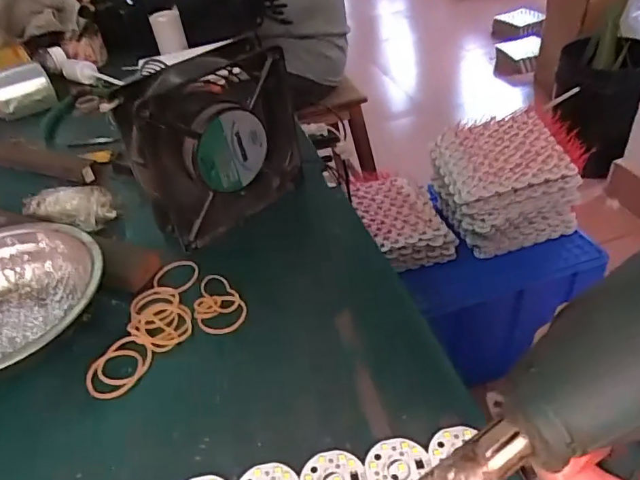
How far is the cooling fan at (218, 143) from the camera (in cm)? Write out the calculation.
Edge pixels: (130, 169), (291, 103)
Actual size ≈ 13.0 cm
Size in the image = √((291 − 130)² + (169 − 103)²) = 174 px
Focal length ≈ 510 px
Depth = focal length × actual size / size in the image = 510 × 13.0 / 174 = 38.1 cm
